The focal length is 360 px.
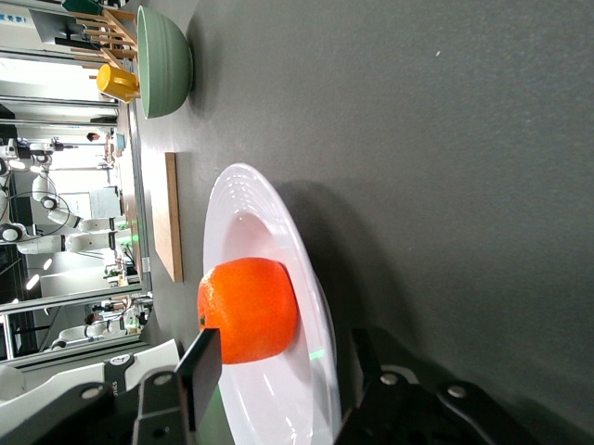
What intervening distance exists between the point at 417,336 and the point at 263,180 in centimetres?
10.1

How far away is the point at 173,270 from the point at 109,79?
48.9cm

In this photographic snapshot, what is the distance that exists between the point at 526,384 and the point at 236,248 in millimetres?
208

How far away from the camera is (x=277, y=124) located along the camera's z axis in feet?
0.809

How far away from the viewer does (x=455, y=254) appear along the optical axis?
4.99 inches

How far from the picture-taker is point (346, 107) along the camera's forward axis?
0.175m

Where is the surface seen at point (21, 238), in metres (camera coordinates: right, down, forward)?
(-1.704, 0.092, 2.177)

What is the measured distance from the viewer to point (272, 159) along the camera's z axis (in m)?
0.258

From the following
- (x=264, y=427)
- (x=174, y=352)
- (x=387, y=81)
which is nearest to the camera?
(x=387, y=81)

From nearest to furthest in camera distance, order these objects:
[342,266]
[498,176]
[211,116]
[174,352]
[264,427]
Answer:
[498,176] → [342,266] → [264,427] → [211,116] → [174,352]

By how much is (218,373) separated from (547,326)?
12.8 cm

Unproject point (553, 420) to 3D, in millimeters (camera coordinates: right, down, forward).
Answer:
(72, 56, 102)

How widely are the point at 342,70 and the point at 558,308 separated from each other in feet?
0.446

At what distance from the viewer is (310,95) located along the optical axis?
0.671 feet

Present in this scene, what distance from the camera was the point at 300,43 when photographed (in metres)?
0.209

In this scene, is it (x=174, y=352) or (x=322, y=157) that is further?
(x=174, y=352)

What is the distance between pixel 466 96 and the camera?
118 millimetres

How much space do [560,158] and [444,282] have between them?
0.185 ft

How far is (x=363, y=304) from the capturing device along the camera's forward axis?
0.579ft

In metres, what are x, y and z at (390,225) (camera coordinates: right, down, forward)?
(0.039, 0.001, 0.155)

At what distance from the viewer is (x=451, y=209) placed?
0.416ft

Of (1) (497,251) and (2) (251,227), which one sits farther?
(2) (251,227)

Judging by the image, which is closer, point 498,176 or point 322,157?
point 498,176
